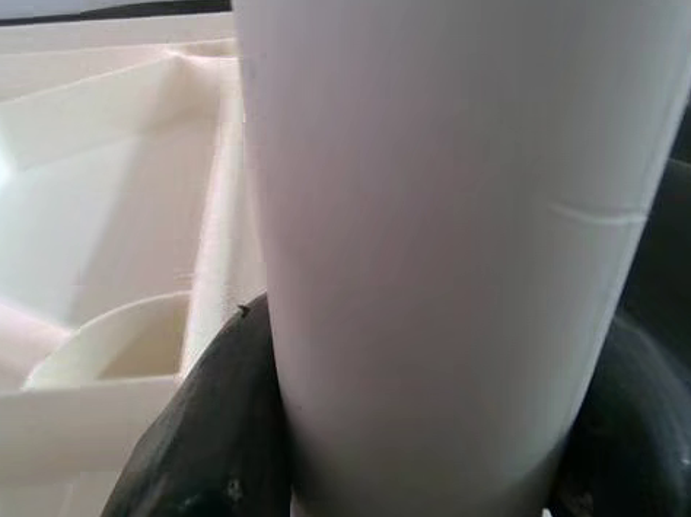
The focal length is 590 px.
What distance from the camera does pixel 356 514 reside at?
6.7 centimetres

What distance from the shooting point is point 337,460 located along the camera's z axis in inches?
2.50

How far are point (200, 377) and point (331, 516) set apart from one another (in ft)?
0.074

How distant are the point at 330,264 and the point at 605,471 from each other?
0.115 feet

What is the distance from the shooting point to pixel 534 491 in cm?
6.5

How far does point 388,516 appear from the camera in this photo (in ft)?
0.214

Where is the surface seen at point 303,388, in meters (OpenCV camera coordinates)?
(-0.004, 0.013, 0.061)

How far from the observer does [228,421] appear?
61 millimetres

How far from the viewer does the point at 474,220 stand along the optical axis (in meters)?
0.050

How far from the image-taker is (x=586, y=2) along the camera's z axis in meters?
0.045

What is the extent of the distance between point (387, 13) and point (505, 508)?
0.052 m

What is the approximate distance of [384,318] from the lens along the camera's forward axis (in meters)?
0.053

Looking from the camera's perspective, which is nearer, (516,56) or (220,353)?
(516,56)

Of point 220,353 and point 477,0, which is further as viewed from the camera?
point 220,353

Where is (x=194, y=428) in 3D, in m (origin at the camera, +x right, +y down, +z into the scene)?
(-0.015, 0.017, 0.061)

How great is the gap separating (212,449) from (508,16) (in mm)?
47

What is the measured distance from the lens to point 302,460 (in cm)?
6.7

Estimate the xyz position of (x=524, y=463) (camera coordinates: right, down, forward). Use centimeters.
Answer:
(1.8, 2.1, 6.1)
